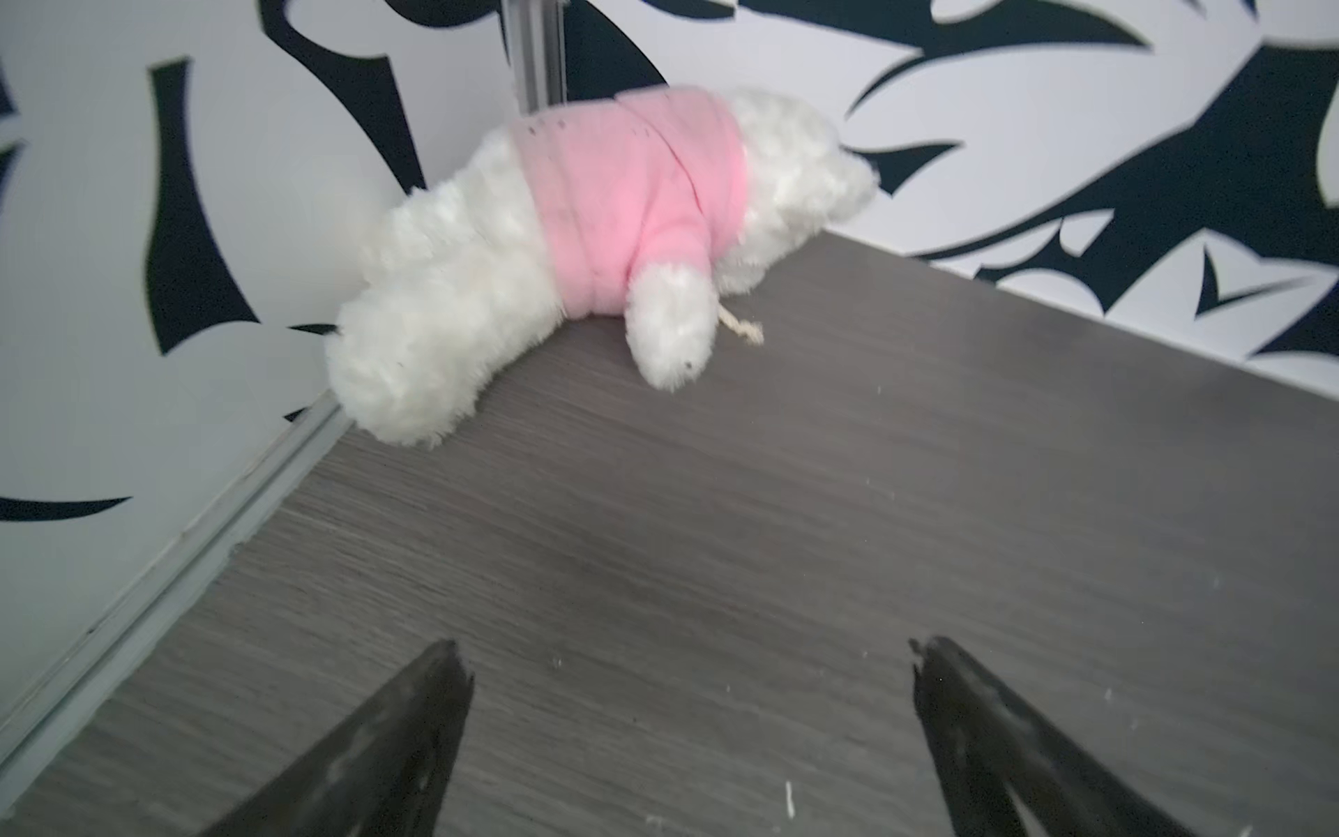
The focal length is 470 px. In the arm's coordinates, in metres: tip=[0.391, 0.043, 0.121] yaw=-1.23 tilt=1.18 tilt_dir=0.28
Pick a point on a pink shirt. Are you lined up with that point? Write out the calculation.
Pink shirt: pixel (580, 240)
Spot straight below the gripper: (638, 742)
Error right in the picture: about -0.045 m
Error up in the picture: about 0.187 m
Picture right, in the arm's axes = (cos(yaw), sin(yaw)) = (cos(-1.23), sin(-1.23)) = (0.334, -0.942)
Picture up, in the arm's axes = (-sin(yaw), cos(yaw)) = (0.942, 0.334)
Move = error right * picture right + error up * picture up = -0.045 * (0.334, -0.942) + 0.187 * (0.942, 0.334) = (0.161, 0.105) m
Target = tip + move = (0.391, 0.043) + (0.161, 0.105) = (0.552, 0.148) m
Length of the move = sqrt(0.161^2 + 0.105^2) = 0.192 m
Lined up (within 0.02 m)? 0.192 >= 0.02, so no
